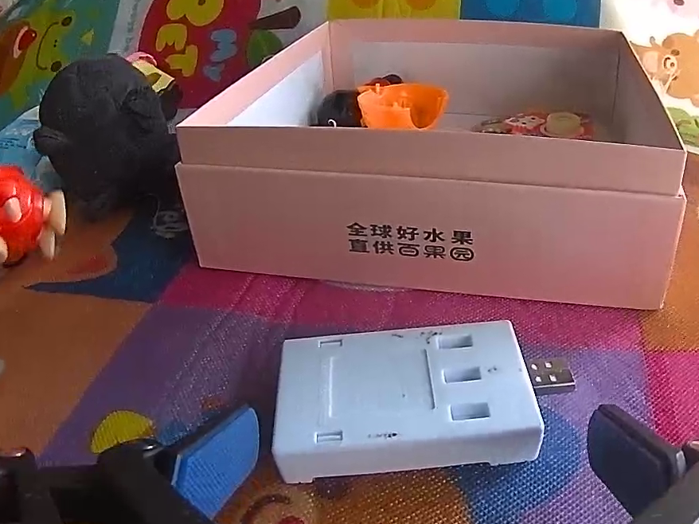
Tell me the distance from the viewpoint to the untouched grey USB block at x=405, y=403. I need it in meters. 0.17 meters
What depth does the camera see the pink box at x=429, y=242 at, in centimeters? 22 centimeters
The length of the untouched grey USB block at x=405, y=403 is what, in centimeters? 8 centimeters
